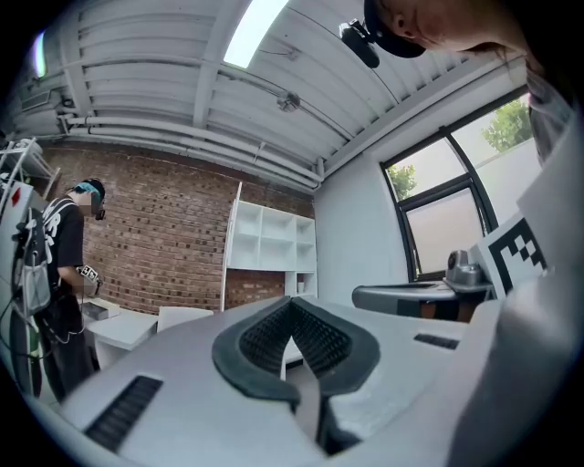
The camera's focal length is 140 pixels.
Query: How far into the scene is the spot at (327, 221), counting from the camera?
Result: 2049 mm
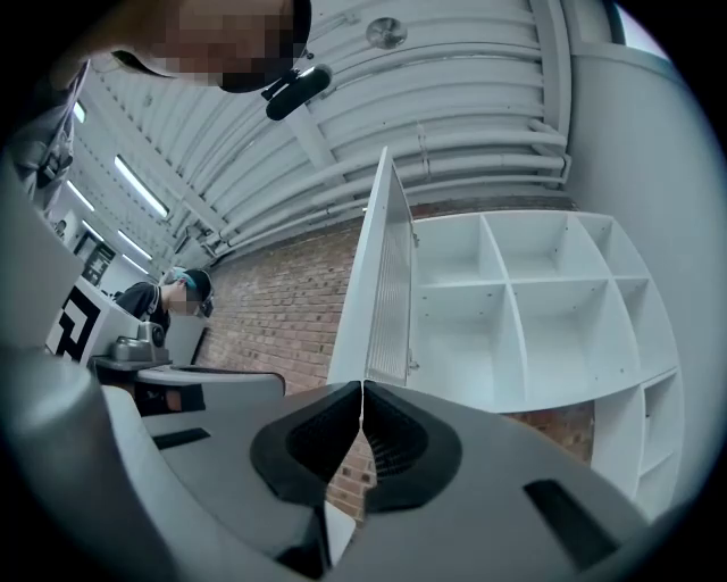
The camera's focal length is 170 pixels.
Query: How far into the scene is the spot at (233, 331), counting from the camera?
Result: 1292 mm
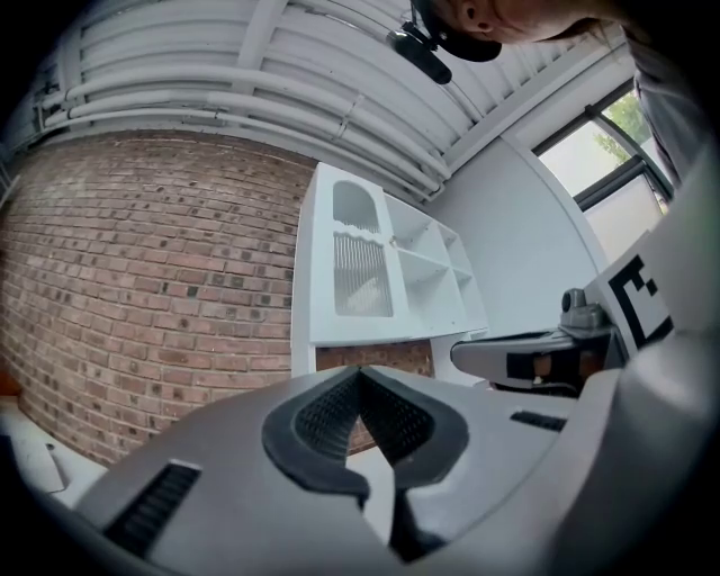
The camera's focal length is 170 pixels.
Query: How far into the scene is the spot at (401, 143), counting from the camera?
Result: 997 mm
